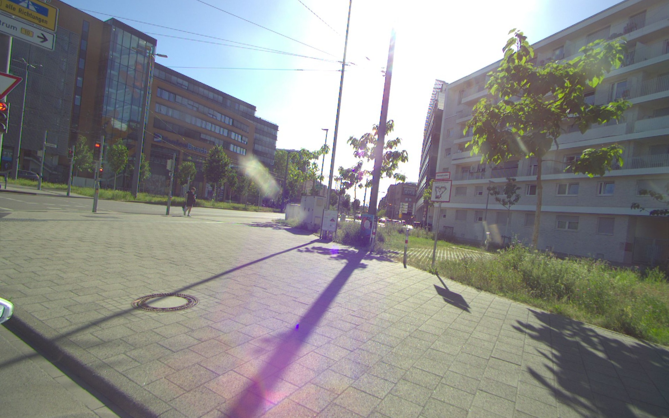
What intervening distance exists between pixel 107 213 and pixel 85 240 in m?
10.4

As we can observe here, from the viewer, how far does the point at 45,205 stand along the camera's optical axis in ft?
55.6

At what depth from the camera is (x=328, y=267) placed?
7.88 meters

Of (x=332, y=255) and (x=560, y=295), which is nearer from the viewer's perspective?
(x=560, y=295)

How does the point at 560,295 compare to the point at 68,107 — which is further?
the point at 68,107

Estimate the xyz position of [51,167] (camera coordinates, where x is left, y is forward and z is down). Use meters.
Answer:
(47.09, 56.79, -8.19)

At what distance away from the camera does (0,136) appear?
161 feet

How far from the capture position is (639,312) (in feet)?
18.2

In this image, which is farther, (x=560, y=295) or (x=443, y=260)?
(x=443, y=260)

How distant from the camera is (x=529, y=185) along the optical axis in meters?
36.4

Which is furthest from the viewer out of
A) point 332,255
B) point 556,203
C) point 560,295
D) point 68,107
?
point 68,107

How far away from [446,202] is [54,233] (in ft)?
33.5

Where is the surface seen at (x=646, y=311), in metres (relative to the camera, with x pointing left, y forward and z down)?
(-5.85, 6.48, 1.69)

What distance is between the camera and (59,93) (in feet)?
177

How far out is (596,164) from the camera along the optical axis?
7596mm

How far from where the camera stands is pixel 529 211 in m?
36.5

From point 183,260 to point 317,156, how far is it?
1947 cm

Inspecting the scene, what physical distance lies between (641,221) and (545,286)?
95.5ft

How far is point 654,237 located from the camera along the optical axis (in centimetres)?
2893

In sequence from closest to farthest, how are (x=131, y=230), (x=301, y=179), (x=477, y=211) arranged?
(x=131, y=230) → (x=301, y=179) → (x=477, y=211)

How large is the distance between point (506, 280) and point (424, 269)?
6.77 feet

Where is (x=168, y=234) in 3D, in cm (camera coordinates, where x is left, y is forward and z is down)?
(524, 1075, 49)

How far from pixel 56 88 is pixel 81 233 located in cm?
6124
